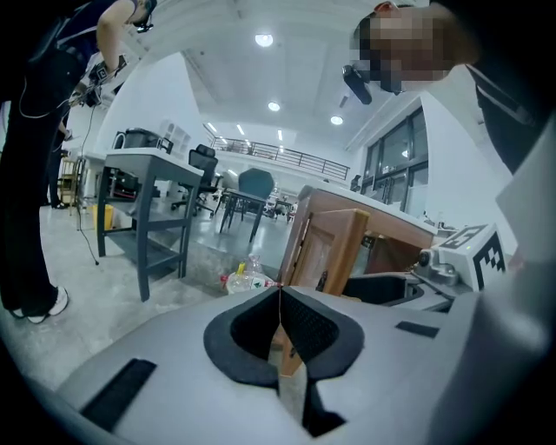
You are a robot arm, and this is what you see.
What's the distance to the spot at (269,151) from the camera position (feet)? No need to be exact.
About 19 ft from the camera.
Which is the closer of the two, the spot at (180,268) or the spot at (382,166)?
It's the spot at (180,268).
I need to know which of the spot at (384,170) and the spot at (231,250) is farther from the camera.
The spot at (384,170) is the farther one.
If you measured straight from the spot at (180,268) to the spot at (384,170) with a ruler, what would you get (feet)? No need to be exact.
Close to 18 ft.
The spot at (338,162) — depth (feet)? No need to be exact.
It's about 18 ft away.
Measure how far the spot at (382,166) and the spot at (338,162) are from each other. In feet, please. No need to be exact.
approx 7 ft
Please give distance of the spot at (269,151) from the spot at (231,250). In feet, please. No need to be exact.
~19 ft
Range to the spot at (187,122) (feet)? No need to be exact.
It's 8 ft away.
